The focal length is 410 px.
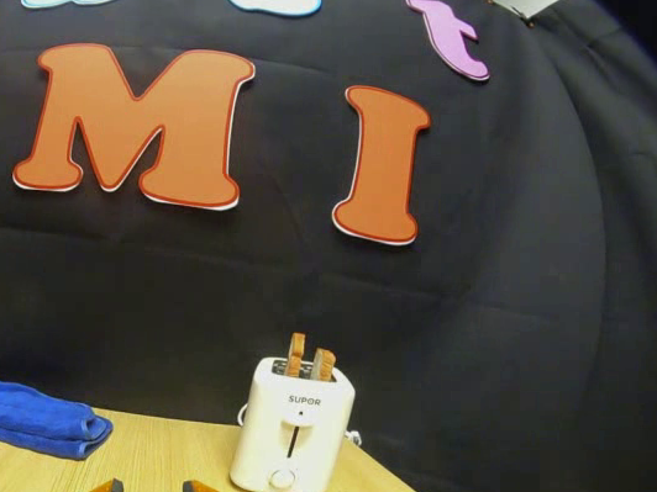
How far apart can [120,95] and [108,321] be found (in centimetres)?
43.3

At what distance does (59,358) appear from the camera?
514 mm

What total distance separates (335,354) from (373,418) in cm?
15.5

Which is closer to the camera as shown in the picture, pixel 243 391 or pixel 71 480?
pixel 71 480

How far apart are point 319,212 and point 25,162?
1.604 ft

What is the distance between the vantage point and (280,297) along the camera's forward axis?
0.615 m

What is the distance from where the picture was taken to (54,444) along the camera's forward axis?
0.346 metres

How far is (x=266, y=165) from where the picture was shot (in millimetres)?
601

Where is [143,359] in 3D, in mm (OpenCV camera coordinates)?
(-291, 209, 561)

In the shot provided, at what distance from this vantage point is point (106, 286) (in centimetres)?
54.2

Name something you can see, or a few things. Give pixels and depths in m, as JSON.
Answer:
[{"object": "toaster", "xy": [290, 426], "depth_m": 0.386}, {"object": "folded blue cloth", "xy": [3, 411], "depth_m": 0.352}, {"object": "wooden table", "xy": [46, 469], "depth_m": 0.300}]

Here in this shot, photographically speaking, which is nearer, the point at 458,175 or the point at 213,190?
the point at 213,190

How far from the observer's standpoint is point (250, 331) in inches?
23.92

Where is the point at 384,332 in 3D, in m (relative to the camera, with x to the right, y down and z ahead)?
(0.099, 0.152, 0.643)

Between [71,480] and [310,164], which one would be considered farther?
[310,164]

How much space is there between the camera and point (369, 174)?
631 mm

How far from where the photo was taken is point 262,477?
14.97 inches

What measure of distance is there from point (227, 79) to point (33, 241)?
445 millimetres
